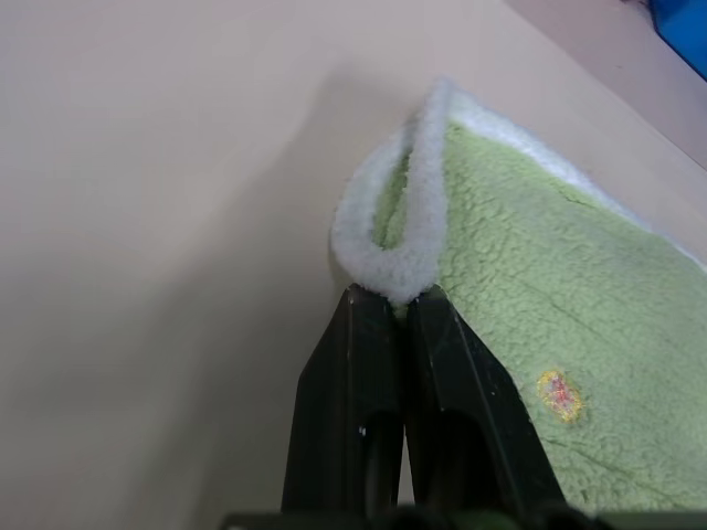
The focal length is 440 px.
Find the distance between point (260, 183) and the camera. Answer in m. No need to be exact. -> 0.11
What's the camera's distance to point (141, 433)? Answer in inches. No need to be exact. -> 3
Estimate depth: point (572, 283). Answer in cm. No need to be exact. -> 11
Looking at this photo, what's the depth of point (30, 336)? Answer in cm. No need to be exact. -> 8
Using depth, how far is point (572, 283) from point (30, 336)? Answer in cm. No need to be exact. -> 12
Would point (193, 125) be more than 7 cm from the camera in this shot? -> Yes
